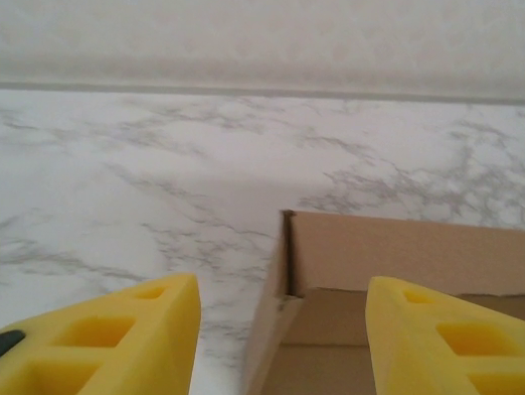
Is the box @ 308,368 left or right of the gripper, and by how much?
Right 0.018 m.
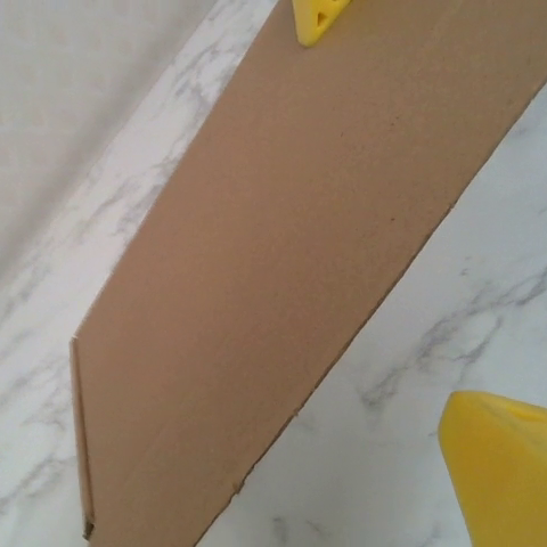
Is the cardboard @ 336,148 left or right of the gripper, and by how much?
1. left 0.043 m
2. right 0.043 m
2
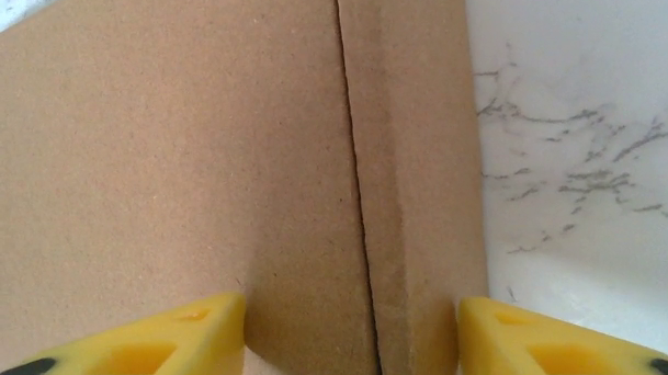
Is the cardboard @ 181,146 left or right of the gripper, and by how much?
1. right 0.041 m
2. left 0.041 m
2
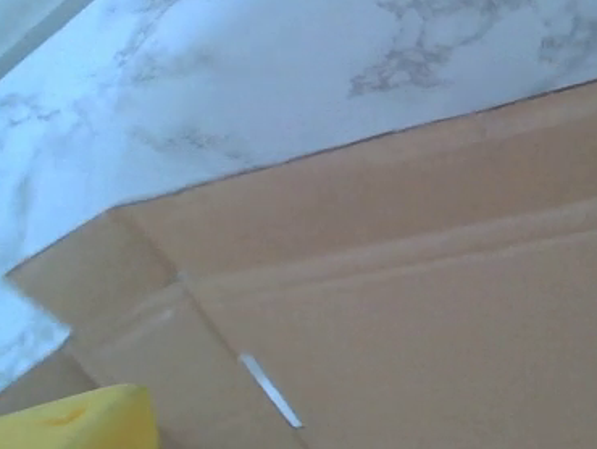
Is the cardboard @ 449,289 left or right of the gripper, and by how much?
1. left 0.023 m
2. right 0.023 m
2
